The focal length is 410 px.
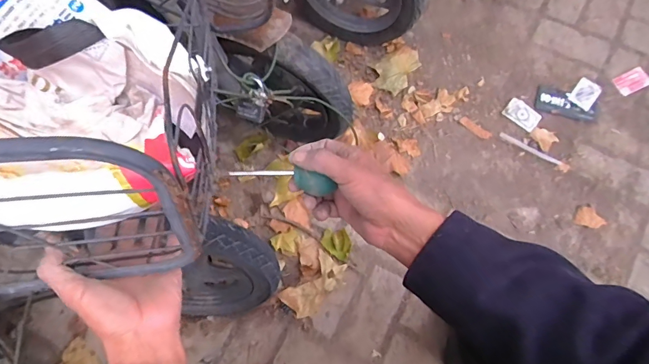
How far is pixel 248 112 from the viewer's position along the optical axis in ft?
2.289

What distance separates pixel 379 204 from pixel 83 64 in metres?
0.322

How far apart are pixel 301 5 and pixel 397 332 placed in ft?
2.759

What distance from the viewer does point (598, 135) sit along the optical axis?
1.045 metres

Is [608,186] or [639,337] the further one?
[608,186]

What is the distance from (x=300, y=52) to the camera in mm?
719

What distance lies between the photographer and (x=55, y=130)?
1.468ft

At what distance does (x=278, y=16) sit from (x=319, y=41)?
0.439 m

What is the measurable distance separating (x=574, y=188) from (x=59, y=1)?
106.6 centimetres

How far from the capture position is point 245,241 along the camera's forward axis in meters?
0.665

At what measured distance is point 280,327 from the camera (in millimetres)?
887

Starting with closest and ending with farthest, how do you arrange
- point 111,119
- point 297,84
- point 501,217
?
point 111,119
point 297,84
point 501,217

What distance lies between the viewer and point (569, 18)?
1.137 metres

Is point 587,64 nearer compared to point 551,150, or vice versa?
point 551,150

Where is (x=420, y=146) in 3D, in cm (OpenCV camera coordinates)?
(23.9, -8.7, 101.5)

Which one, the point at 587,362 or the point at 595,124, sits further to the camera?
the point at 595,124

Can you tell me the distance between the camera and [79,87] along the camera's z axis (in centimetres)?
43.4

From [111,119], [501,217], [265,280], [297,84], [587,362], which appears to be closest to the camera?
[587,362]

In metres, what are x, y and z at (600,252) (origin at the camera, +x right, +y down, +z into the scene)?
(0.635, 0.162, 0.944)

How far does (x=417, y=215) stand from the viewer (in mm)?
361

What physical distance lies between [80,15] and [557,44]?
3.740 feet

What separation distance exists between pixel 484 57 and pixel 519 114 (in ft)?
0.593

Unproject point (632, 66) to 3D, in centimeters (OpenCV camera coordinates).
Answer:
(85.5, -32.2, 113.8)
